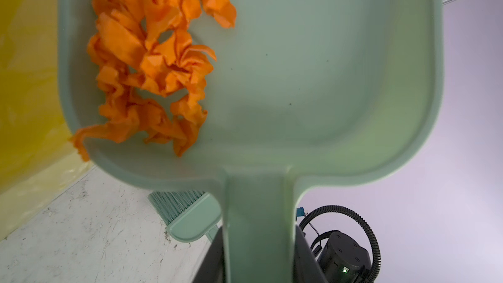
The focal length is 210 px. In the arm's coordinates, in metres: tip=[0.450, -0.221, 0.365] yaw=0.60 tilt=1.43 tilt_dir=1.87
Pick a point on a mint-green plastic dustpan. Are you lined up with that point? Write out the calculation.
Mint-green plastic dustpan: pixel (322, 48)
Going straight down, the gripper lands: left of the image
Offset right in the image ~ -0.035 m (measured parallel to the ground, though from here the point appears right of the landing spot)
Offset up in the image ~ 0.062 m
Image right, in the arm's axes = (cos(yaw), sin(yaw)) = (cos(0.60), sin(0.60)) = (0.825, 0.565)
Image up, in the arm's axes = (-sin(yaw), cos(yaw)) = (-0.565, 0.825)
Move = offset right * image right + offset up * image up = -0.035 * (0.825, 0.565) + 0.062 * (-0.565, 0.825) = (-0.064, 0.031) m
Goal = tip + move = (0.450, -0.221) + (-0.064, 0.031) = (0.386, -0.190) m
Distance to move = sqrt((-0.064)**2 + 0.031**2) = 0.071 m
Lined up (within 0.02 m)? 0.071 >= 0.02, so no
